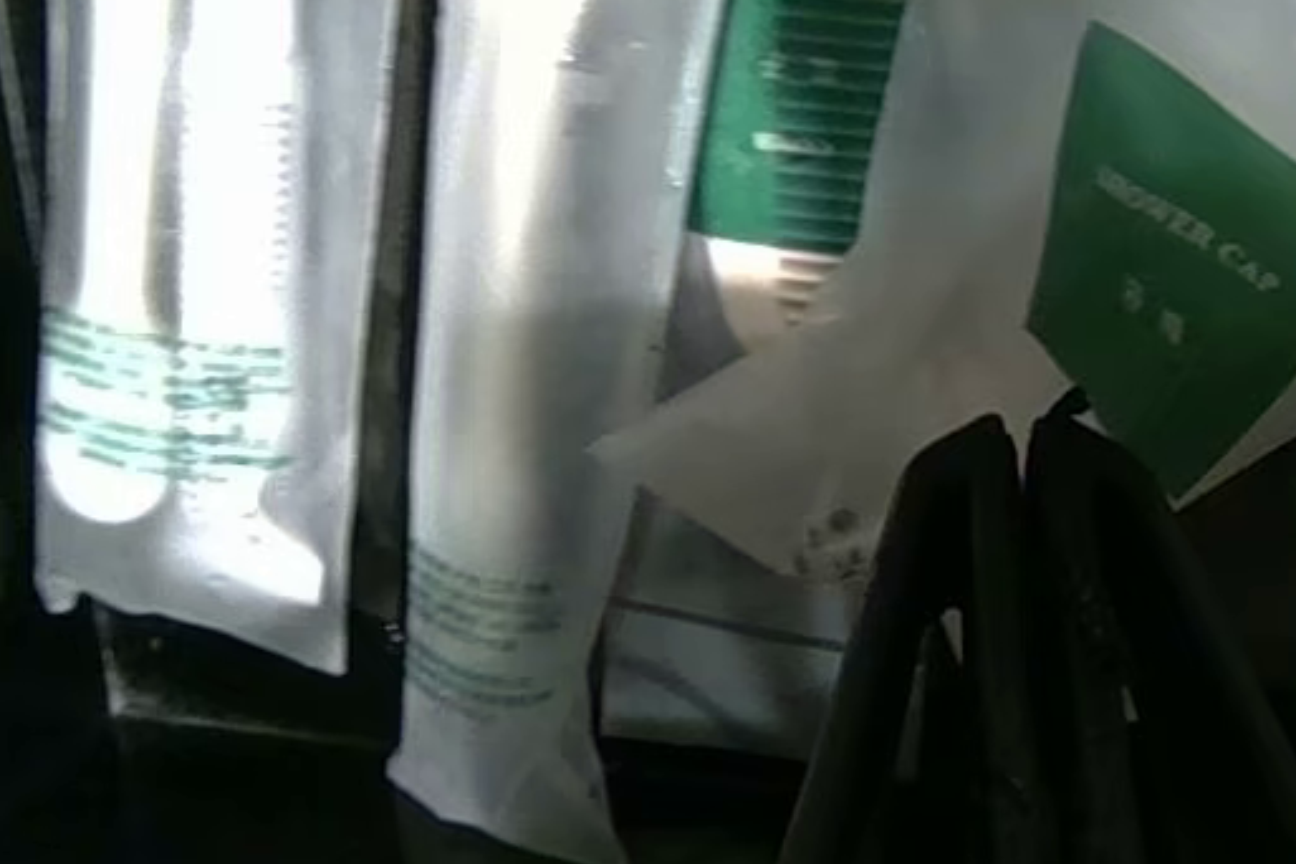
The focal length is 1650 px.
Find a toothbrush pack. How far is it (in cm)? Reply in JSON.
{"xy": [178, 208], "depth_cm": 17.2}
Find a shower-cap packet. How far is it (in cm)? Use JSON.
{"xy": [1264, 170], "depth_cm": 14.1}
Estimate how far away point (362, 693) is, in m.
0.20
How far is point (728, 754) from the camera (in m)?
0.20
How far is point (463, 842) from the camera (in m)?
0.19
